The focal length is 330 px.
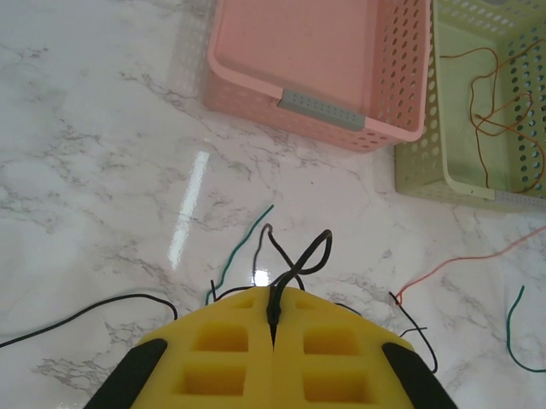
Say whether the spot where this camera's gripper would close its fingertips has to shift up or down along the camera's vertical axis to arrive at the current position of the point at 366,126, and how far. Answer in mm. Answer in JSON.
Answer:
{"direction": "up", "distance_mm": 98}

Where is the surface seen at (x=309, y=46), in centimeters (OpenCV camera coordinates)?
(4.4, -18.4, 38.8)

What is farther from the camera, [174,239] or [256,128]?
[256,128]

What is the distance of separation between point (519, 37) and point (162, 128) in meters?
0.512

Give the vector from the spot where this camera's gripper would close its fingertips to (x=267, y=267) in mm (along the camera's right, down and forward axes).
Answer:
(-5, 33, 231)

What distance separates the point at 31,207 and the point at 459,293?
1.492 feet

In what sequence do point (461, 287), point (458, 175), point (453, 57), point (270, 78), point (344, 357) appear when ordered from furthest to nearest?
point (453, 57), point (458, 175), point (461, 287), point (270, 78), point (344, 357)

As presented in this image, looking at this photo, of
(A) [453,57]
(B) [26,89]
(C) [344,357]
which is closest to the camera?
(C) [344,357]

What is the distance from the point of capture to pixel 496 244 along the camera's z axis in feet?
1.414

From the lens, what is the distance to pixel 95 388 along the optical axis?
26.3cm

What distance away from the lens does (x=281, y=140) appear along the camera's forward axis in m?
0.357

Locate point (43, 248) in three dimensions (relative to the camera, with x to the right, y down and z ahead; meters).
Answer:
(-0.186, 0.036, 0.269)

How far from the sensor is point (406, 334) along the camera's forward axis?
363 mm

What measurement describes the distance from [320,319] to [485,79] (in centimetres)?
54.5

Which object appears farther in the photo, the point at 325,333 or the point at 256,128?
the point at 256,128

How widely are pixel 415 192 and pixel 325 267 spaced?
13.6 centimetres

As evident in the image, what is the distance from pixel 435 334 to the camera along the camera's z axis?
0.375m

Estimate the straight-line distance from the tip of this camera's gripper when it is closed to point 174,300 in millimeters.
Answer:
224

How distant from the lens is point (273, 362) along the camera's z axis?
6.1 cm

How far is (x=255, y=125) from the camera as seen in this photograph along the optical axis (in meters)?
0.351

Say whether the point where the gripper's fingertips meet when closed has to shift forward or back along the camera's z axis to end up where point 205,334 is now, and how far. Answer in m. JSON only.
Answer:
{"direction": "back", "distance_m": 0.024}

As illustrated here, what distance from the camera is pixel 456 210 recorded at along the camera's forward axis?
0.419 metres

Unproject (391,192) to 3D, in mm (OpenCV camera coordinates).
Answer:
(141, -13, 391)

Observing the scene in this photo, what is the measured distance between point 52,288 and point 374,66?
1.357 feet

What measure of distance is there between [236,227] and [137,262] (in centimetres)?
9.4

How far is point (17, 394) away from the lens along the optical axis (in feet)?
0.810

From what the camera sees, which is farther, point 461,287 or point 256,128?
point 461,287
